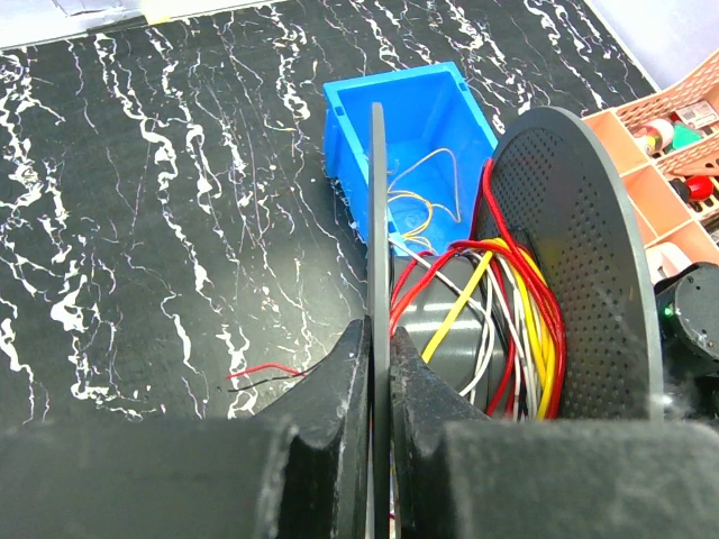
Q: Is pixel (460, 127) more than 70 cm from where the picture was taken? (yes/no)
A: No
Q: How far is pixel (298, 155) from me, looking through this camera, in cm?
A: 58.6 cm
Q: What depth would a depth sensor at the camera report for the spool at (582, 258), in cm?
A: 14.0 cm
